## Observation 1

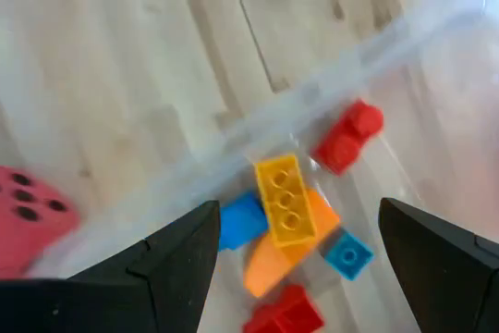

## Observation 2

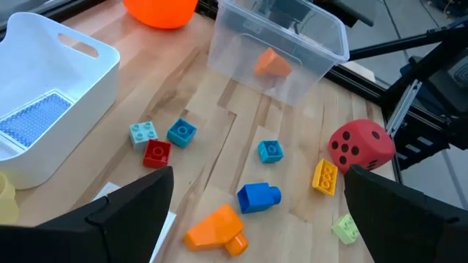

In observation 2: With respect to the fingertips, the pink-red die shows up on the right side of the frame.
